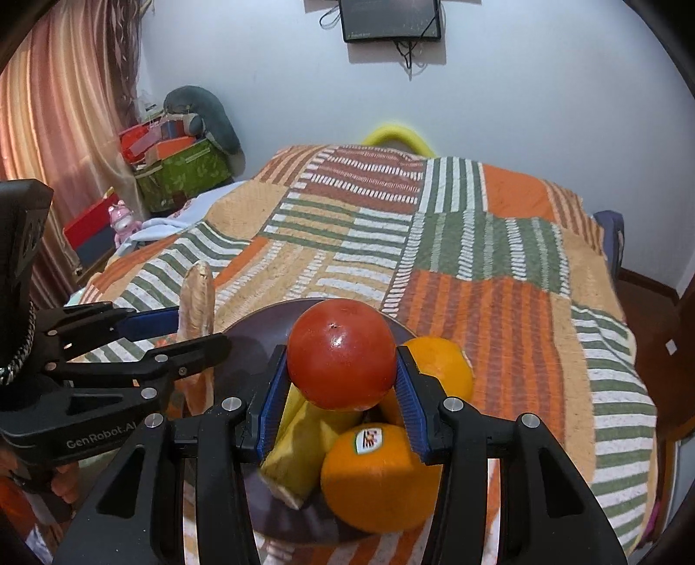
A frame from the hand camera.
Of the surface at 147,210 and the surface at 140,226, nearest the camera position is the surface at 140,226.
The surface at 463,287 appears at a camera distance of 25 cm.
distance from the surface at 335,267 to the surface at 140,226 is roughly 86 cm
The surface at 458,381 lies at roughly 13 cm from the camera.
